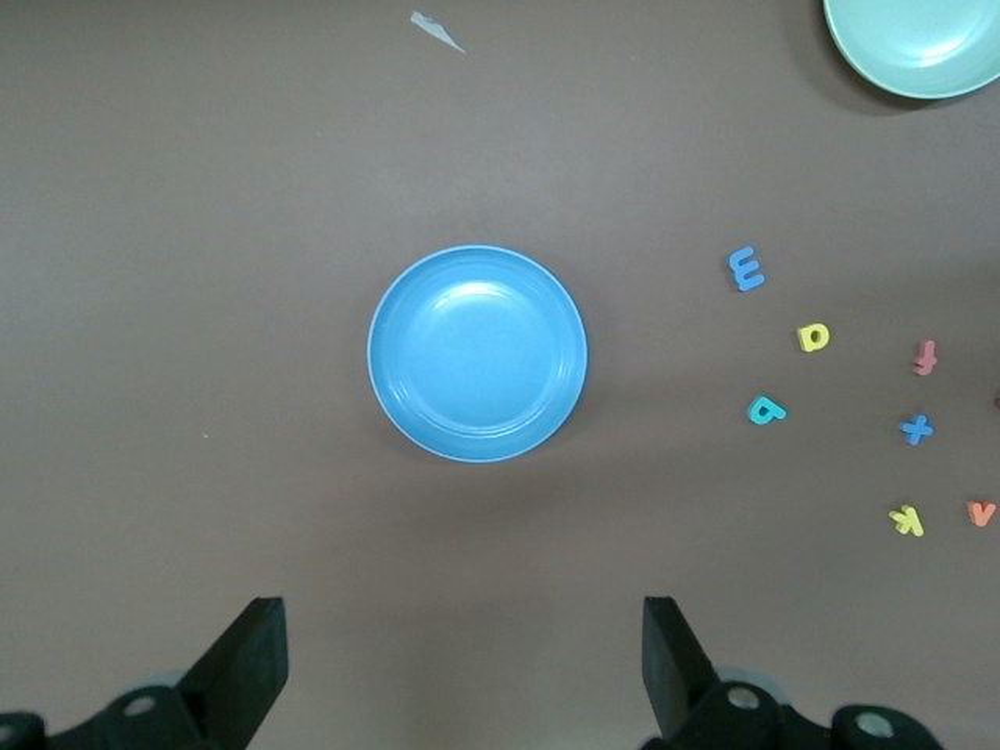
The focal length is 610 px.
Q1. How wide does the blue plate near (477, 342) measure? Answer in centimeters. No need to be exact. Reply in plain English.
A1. The blue plate near (477, 342): about 20 cm.

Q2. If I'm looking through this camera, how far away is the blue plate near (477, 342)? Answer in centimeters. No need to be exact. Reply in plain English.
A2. 57 cm from the camera.

